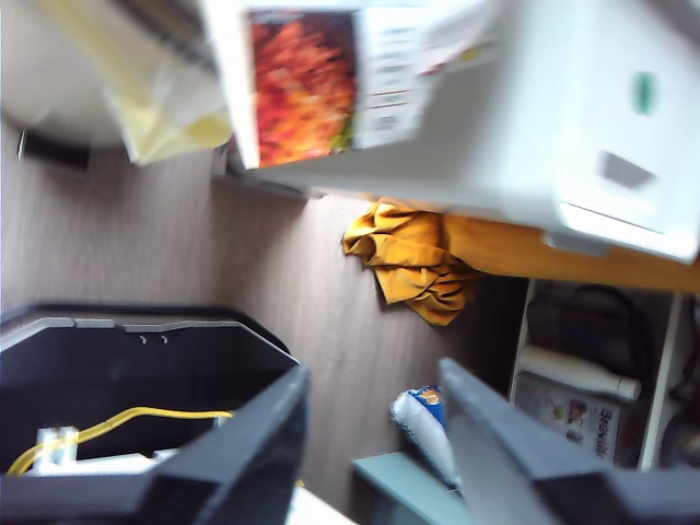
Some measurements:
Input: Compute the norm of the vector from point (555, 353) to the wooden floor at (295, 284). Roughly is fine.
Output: 667 mm
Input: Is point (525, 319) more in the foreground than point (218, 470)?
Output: no
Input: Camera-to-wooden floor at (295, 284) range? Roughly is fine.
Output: 1006 mm
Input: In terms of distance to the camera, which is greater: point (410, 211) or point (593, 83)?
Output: point (410, 211)
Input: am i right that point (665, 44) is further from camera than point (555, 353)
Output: no
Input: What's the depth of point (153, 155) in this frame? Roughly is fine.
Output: 246 mm
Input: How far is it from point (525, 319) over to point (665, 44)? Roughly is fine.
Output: 958 mm
